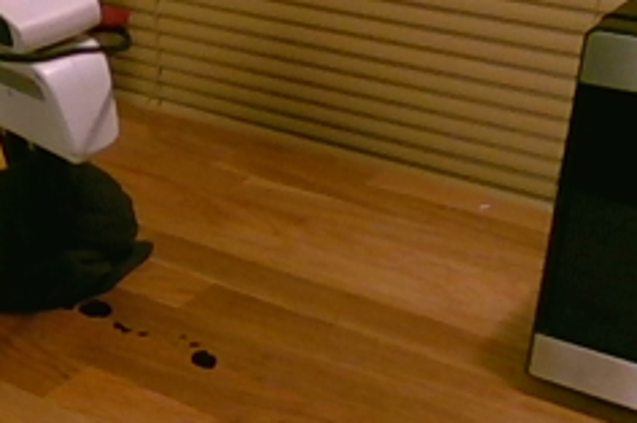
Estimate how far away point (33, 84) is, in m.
0.701
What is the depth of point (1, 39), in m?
0.668
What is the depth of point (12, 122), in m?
0.750
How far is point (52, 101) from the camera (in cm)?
67.2
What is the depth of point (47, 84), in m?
0.666
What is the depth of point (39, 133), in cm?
72.2
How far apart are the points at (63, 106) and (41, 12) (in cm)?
5.8
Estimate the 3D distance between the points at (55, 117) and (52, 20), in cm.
6.2
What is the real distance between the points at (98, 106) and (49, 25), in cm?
5.9
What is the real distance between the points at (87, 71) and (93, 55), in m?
0.012
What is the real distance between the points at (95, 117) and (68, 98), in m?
0.023
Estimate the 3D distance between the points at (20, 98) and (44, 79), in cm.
6.2
